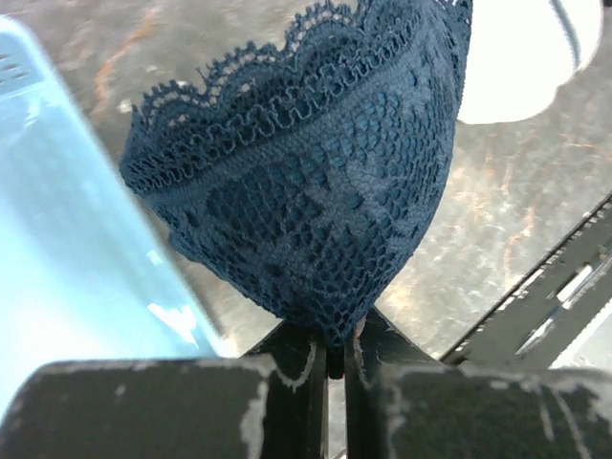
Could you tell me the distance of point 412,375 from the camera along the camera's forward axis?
0.033m

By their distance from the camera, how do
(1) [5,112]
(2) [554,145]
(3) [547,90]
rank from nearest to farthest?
(1) [5,112] → (3) [547,90] → (2) [554,145]

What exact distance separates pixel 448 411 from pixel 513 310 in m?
0.516

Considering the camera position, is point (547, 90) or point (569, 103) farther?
point (569, 103)

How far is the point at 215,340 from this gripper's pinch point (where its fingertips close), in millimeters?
248

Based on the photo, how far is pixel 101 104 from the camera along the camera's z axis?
0.346 m

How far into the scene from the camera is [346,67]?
70 mm

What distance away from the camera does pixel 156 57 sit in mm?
357

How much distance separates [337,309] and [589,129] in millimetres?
580

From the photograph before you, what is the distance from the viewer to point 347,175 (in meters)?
0.074

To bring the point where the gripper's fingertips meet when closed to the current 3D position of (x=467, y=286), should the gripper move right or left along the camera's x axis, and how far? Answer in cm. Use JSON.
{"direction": "right", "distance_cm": 17.4}

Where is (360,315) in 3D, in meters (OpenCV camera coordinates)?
(0.013, 0.020, 0.097)

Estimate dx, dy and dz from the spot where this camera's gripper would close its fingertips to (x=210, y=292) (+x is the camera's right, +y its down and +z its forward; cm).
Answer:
(-9.5, 3.7, 22.8)

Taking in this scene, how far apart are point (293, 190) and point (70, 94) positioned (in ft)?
1.103

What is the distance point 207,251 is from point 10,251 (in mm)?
314

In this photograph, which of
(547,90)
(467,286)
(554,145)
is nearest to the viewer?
(547,90)

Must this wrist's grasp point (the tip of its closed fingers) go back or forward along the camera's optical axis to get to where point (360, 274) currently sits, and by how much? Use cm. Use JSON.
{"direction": "back", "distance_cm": 6.4}

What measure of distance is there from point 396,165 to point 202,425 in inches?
2.27

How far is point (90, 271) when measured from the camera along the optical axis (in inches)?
13.61

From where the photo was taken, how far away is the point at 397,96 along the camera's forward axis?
7.3 cm

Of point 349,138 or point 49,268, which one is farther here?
point 49,268

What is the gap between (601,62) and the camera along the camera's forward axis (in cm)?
51.4

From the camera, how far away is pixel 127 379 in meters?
0.034

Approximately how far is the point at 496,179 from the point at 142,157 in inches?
18.33

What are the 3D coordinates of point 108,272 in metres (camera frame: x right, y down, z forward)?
(-0.159, 0.035, 0.349)

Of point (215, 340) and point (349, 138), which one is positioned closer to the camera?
point (349, 138)

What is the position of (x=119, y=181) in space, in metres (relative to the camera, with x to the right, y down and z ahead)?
(-0.148, -0.039, 0.344)
